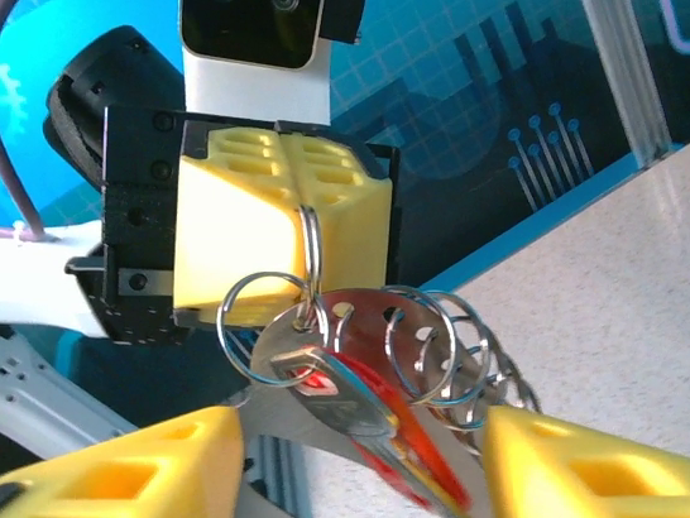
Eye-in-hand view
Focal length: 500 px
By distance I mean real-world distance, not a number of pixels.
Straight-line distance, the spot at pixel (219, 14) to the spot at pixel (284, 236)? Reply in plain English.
It's about 92 millimeters.
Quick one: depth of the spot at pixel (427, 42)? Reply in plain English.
Around 683 millimeters.
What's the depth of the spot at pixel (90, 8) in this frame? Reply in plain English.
About 594 millimeters from the camera.
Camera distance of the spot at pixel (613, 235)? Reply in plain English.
Around 644 millimeters.
